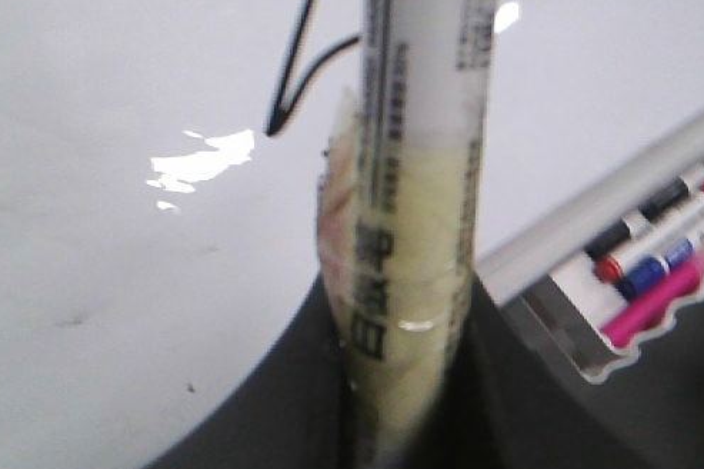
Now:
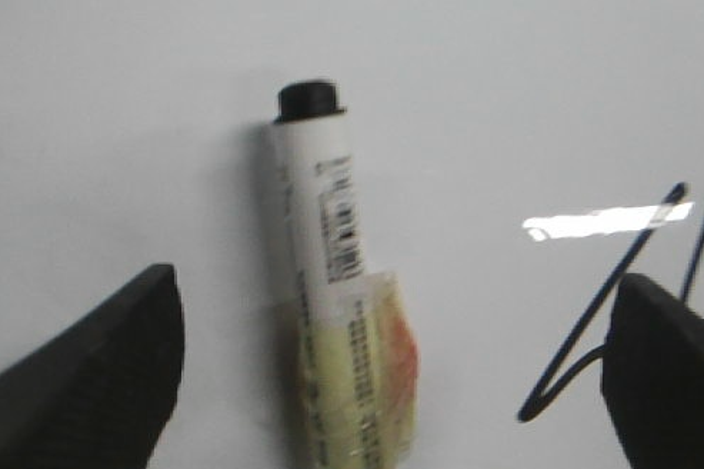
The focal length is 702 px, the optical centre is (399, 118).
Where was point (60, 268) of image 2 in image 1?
out of view
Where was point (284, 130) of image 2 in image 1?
out of view
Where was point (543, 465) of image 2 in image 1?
[305, 171]
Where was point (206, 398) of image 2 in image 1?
out of view
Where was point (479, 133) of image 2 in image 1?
out of view
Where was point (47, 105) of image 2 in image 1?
out of view
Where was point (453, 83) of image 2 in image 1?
out of view
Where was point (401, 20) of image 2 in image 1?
out of view
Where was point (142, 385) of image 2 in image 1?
on the gripper
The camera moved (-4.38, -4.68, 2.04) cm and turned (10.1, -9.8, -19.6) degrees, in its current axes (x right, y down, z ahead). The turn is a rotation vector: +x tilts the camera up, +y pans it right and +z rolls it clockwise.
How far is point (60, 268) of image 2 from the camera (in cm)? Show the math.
Match in image 1: out of view, so can't triangulate
Estimated depth ≈ 15.1 cm
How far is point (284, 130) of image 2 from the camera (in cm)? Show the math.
Match in image 1: out of view, so can't triangulate
Estimated depth ≈ 14.7 cm
